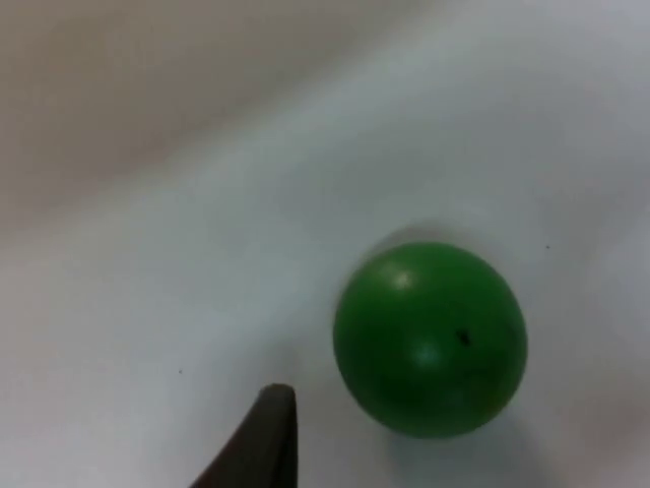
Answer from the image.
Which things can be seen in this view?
A green ball, a pale surface and the tip of something dark, likely a gripper finger.

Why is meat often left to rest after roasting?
Resting helps the meat hold on to its juices when it is sliced.

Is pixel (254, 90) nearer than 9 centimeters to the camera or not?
no

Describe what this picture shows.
A shiny round object rests on a pale surface, with a dark pointed shape poking in from the bottom edge.

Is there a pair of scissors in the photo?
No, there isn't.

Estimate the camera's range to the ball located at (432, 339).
12.3 centimeters

